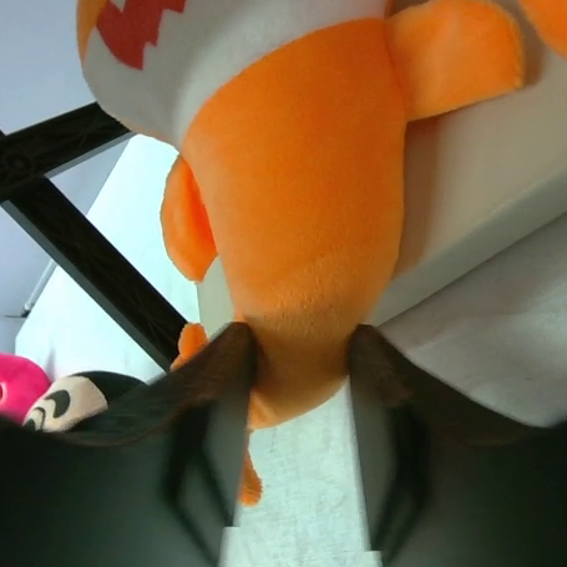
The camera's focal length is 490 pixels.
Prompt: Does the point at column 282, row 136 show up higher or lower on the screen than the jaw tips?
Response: higher

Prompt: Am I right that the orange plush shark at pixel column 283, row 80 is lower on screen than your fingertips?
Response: no

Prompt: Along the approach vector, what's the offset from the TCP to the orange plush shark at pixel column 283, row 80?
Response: 37mm

